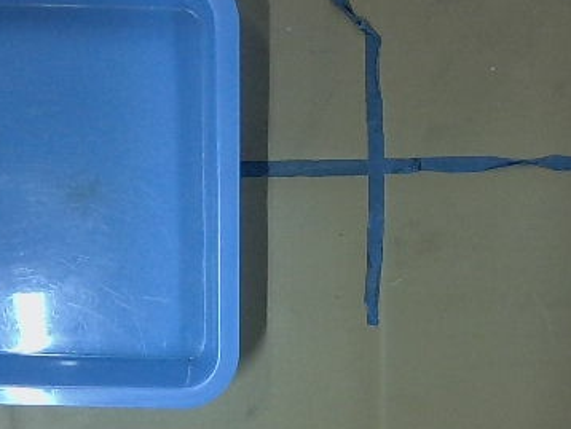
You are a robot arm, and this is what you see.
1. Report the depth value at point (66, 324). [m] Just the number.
0.485
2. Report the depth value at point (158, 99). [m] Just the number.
0.462
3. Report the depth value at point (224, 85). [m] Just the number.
0.428
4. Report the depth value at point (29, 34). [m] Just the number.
0.462
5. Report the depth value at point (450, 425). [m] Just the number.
0.480
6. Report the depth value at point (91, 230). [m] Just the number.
0.476
